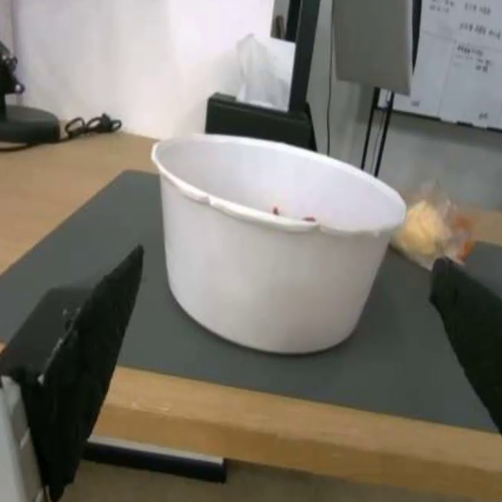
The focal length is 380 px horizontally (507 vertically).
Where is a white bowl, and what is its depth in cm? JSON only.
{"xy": [279, 283], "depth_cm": 26.3}
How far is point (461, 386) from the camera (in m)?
0.308
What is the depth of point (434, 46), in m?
2.738
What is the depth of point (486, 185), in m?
3.212
